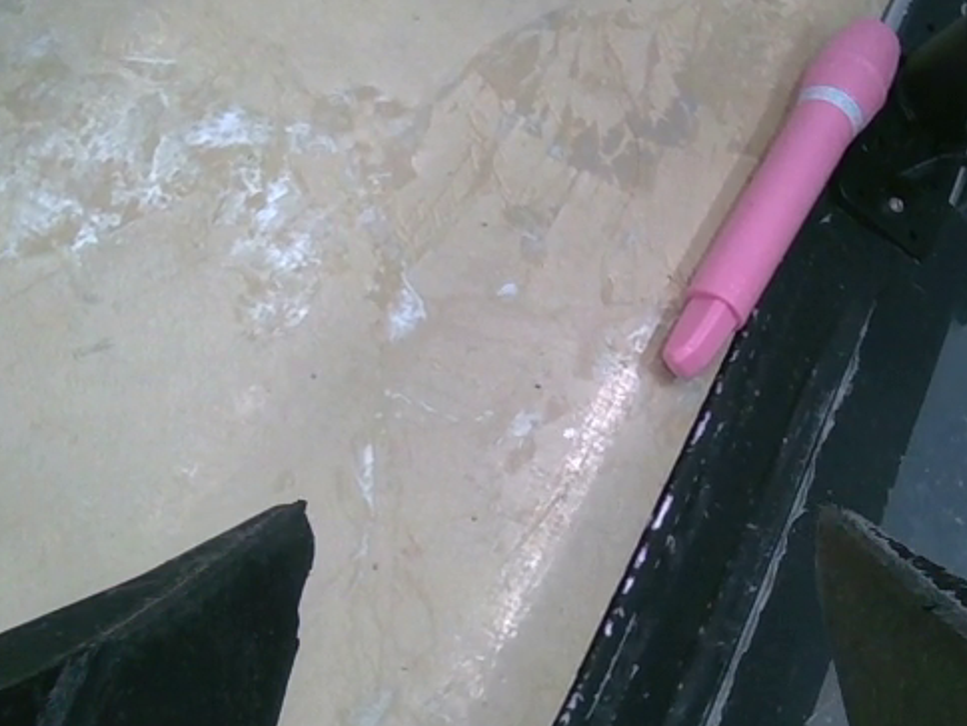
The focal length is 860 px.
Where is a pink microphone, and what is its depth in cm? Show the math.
Location: (846, 81)
Endpoints: (749, 180), (806, 216)
Apparent size = sqrt((806 - 749)^2 + (216 - 180)^2) = 67 px
Physical size: about 3.4 cm
Distance = focal length * physical size / apparent size = 860 * 3.4 / 67 = 43.6 cm
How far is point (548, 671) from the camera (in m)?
0.356
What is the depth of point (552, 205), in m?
0.403
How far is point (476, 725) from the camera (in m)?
0.339
